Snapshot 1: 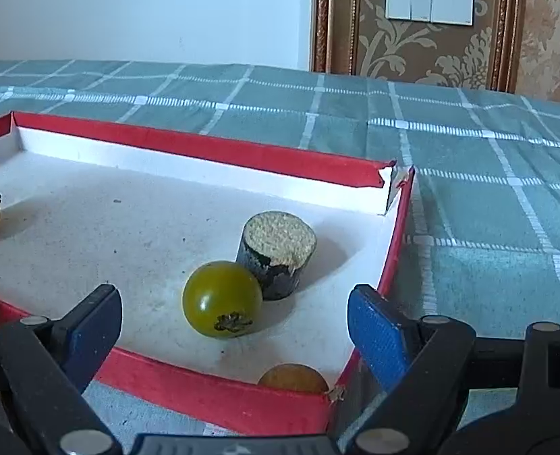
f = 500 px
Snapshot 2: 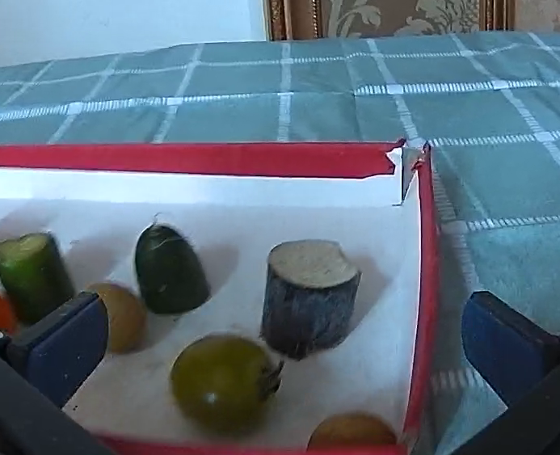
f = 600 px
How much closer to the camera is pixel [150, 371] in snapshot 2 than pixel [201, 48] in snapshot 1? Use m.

0.645

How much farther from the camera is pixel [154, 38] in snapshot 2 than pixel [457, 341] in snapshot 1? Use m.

0.779

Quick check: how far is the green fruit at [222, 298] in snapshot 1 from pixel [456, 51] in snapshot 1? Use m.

0.809

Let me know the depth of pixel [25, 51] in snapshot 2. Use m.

0.830

